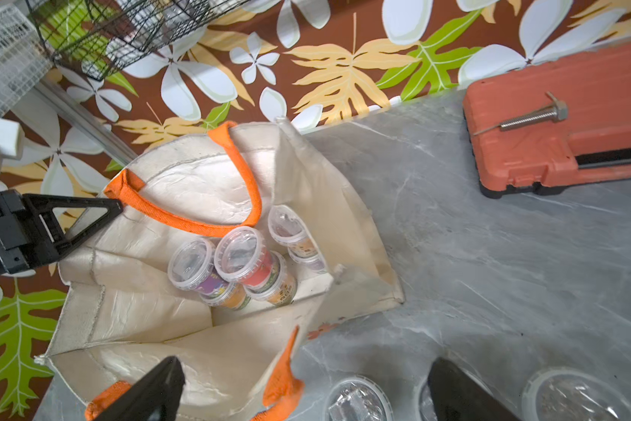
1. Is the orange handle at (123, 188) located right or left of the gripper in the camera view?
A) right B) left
B)
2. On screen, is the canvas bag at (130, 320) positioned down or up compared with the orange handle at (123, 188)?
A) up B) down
B)
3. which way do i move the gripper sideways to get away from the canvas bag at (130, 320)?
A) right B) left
A)
